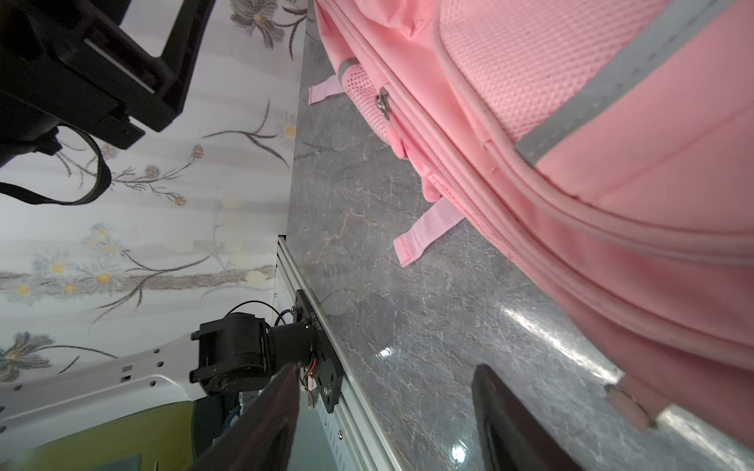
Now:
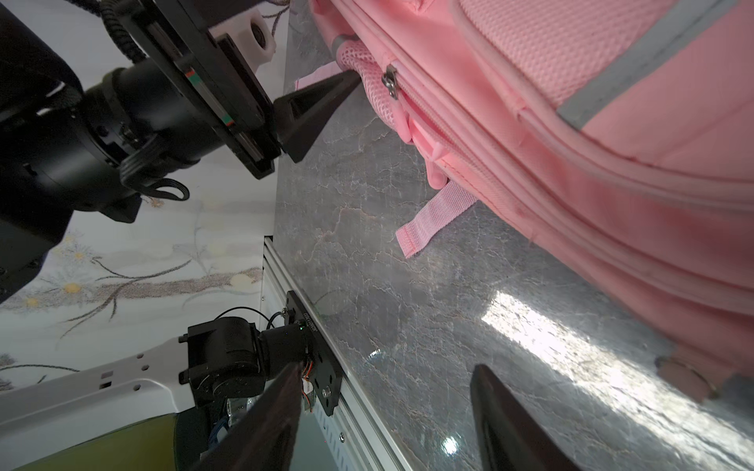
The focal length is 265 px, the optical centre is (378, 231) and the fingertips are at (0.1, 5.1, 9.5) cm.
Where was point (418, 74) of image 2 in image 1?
[406, 98]
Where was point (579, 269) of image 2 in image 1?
[546, 291]
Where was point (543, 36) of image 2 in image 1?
[507, 74]
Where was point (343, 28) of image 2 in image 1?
[345, 50]
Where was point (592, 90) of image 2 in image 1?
[546, 128]
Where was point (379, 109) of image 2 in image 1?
[374, 126]
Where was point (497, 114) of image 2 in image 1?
[472, 141]
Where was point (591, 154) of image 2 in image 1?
[541, 190]
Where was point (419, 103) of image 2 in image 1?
[406, 125]
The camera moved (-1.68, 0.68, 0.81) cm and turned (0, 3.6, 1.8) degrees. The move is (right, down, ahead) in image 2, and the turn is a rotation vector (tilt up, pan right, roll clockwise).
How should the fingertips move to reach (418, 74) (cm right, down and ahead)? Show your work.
Match in image 1: (406, 98)
Lens distortion: small
Corrected for the turn = (406, 98) rotated by (0, -3.6, -1.8) degrees = (385, 98)
Parallax in x = 385 - 418 = -33 px
Pixels from centre = 385 - 378 = 7 px
Depth = (focal length * move right - pixels from centre * move ahead) / parallax = (265 * (-1.68) - 7 * 0.81) / (-33) = (-445.2 - 5.67) / (-33) = -450.87 / (-33) = 13.7 cm
Right of the camera: about 2.1 cm
Down from the camera: about -7.6 cm
Offset = (right, down, depth) - fingertips = (2.1, -7.6, 13.7) - (0.1, 5.1, 9.5) = (2.0, -12.7, 4.2) cm
Would the fingertips close on that exact spot? no
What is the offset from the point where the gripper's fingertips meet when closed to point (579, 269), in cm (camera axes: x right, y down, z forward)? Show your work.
Match in image 1: (546, 291)
Lens distortion: small
Corrected for the turn = (546, 291) rotated by (0, -3.6, -1.8) degrees = (525, 284)
Parallax in x = 525 - 579 = -54 px
Pixels from centre = 525 - 378 = 147 px
Depth = (focal length * move right - pixels from centre * move ahead) / parallax = (265 * (-1.68) - 147 * 0.81) / (-54) = (-445.2 - 119.07) / (-54) = -564.27 / (-54) = 10.4 cm
Right of the camera = (x - centre x) * depth / focal length = (579 - 378) * 10.4 / 265 = 7.9 cm
Down from the camera = (y - centre y) * depth / focal length = (269 - 231) * 10.4 / 265 = 1.5 cm
Offset = (right, down, depth) - fingertips = (7.9, 1.5, 10.4) - (0.1, 5.1, 9.5) = (7.8, -3.6, 0.9) cm
Would the fingertips close on that exact spot? no
